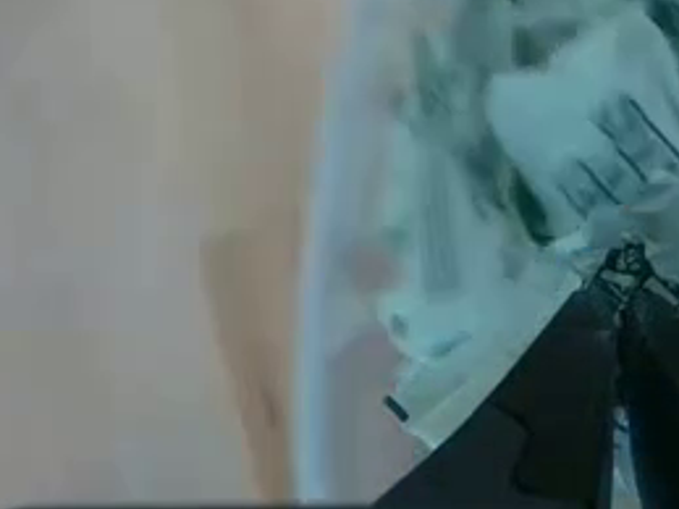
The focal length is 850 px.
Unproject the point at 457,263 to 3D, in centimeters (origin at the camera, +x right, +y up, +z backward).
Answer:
(1.7, -0.1, -12.3)

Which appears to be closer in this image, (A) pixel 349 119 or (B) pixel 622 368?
(B) pixel 622 368

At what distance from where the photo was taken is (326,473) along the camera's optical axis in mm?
157

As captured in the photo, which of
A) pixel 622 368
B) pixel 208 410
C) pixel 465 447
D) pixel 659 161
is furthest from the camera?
pixel 208 410

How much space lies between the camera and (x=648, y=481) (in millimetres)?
87

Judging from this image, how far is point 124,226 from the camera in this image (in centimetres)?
16.8

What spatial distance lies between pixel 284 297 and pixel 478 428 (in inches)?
3.74

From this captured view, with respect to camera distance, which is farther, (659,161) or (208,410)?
(208,410)

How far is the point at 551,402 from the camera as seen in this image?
0.074 m

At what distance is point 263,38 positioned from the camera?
172 mm

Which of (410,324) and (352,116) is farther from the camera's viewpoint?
(352,116)

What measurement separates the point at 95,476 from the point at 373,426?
1.84 inches

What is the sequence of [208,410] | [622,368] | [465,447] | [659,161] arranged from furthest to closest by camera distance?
1. [208,410]
2. [659,161]
3. [622,368]
4. [465,447]

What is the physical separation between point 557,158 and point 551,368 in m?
0.046

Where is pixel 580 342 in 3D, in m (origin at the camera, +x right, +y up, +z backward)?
(0.025, -0.009, -0.087)

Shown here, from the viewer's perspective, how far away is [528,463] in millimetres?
64

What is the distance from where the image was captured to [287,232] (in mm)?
165

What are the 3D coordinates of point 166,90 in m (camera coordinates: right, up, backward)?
(-0.032, 0.032, -0.172)

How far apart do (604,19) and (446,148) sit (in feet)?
0.100

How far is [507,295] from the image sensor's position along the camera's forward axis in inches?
4.65

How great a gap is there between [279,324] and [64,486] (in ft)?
0.142

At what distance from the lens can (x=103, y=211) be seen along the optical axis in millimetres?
169
